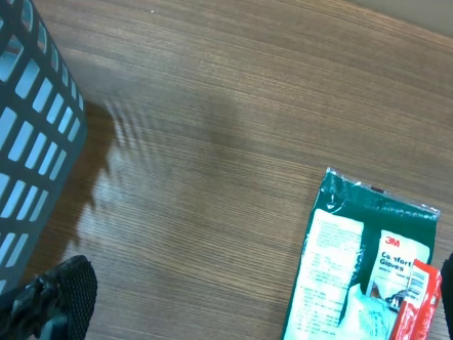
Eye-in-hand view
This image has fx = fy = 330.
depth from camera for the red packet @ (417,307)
Its depth is about 328 millimeters.
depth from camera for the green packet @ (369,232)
Its depth is about 342 millimeters.
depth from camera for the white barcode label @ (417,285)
Its depth is about 334 millimeters.
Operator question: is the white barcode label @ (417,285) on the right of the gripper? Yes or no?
yes
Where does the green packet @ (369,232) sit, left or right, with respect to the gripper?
I'd say right.
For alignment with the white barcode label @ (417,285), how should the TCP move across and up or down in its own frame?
Move 151 millimeters right and 192 millimeters down.
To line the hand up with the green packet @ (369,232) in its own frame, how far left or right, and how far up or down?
Shift 104 millimeters right and 149 millimeters down.
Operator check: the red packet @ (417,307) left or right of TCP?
My answer: right.
